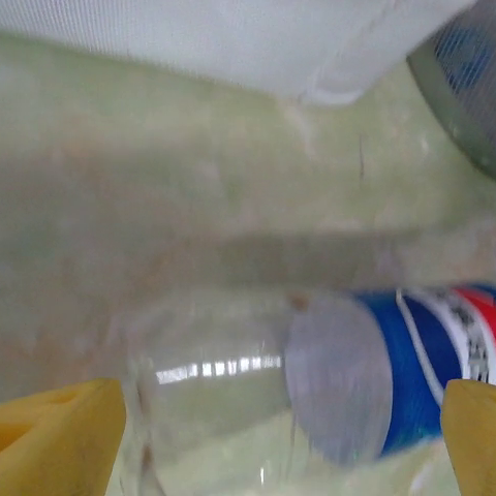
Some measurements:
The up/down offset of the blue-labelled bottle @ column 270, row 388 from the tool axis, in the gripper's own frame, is 5.3 cm down.
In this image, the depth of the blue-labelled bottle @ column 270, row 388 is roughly 15.8 cm.
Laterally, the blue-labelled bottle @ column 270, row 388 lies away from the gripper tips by 0.5 cm to the left.
